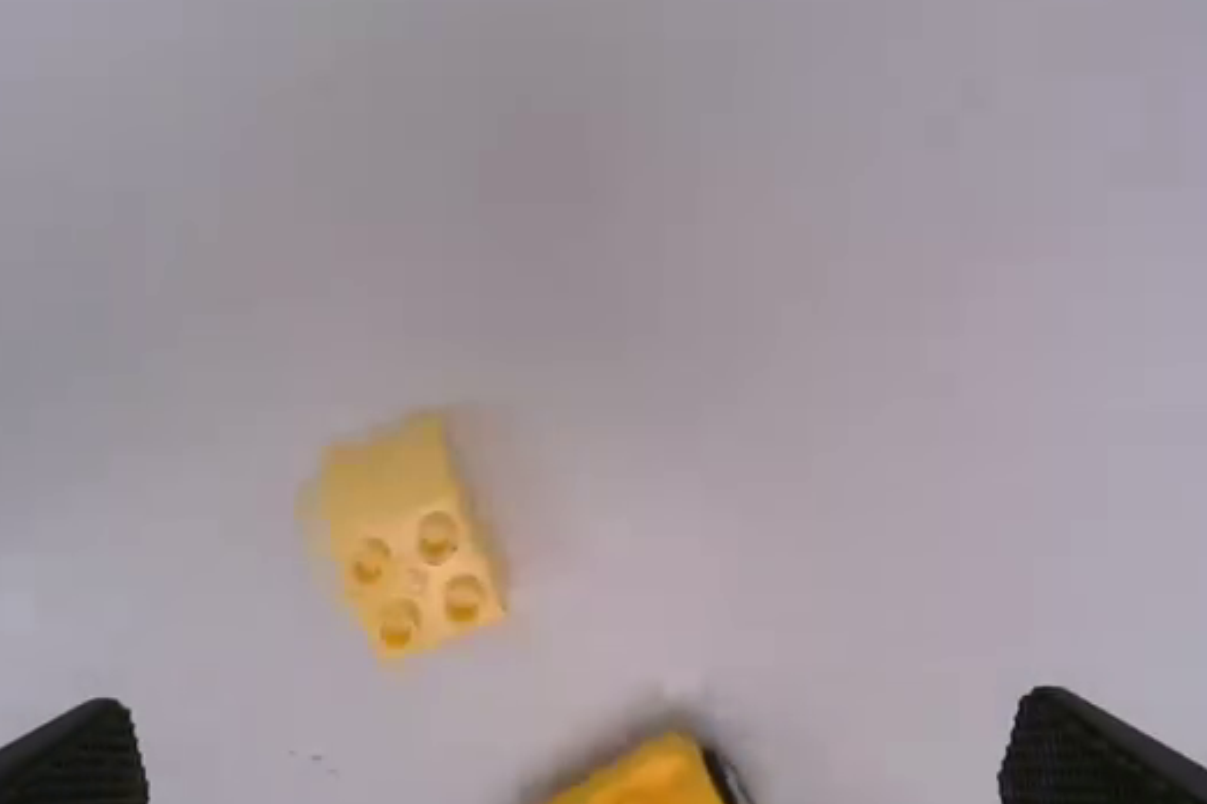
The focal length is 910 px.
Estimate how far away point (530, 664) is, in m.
0.231
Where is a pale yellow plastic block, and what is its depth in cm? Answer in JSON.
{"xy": [401, 534], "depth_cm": 20.2}
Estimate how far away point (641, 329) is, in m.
0.215
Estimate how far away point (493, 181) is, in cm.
20.7
